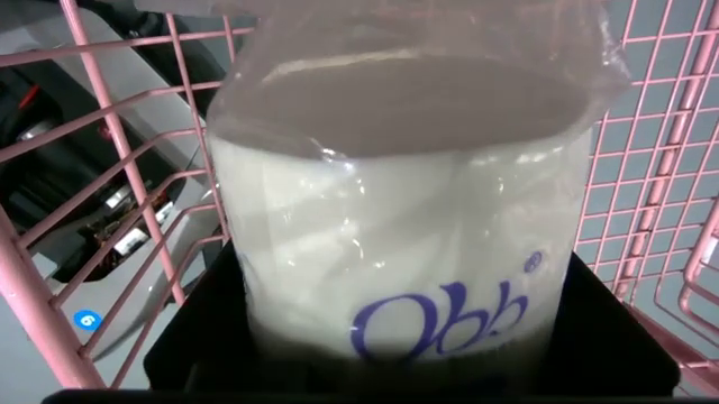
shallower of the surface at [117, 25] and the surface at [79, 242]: the surface at [117, 25]
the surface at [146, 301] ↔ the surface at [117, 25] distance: 475 mm
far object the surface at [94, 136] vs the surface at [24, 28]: the surface at [94, 136]
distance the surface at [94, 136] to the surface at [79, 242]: 329 mm
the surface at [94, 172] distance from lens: 610 mm
